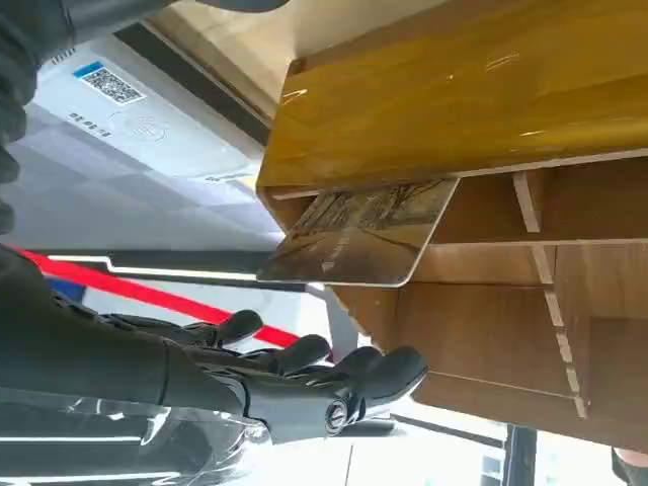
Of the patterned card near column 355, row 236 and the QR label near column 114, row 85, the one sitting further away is the QR label.
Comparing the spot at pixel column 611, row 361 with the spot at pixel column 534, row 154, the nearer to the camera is the spot at pixel column 534, row 154.
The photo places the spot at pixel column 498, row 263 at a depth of 0.23 m.
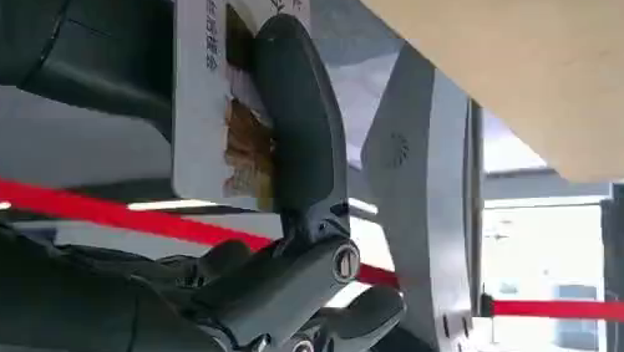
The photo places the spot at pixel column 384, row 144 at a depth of 1.34 m.
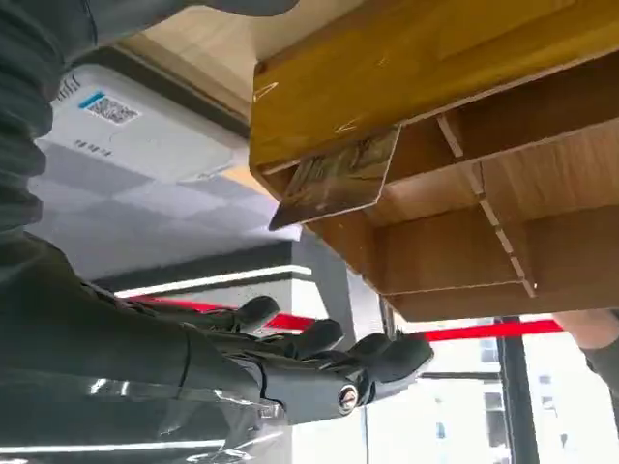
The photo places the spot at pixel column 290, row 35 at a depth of 0.22 m.
